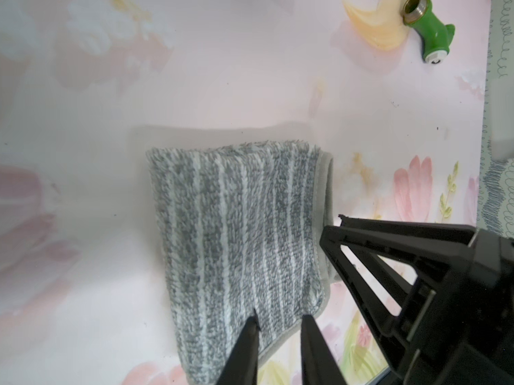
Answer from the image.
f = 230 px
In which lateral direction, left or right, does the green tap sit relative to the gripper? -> Right
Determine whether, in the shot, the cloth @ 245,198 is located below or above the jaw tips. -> Above
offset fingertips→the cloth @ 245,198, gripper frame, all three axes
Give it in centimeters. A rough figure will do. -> 2 centimeters left / 3 centimeters up / 6 centimeters forward
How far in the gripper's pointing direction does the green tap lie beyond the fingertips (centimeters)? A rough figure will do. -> 25 centimeters
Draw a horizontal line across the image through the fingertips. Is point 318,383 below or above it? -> Below
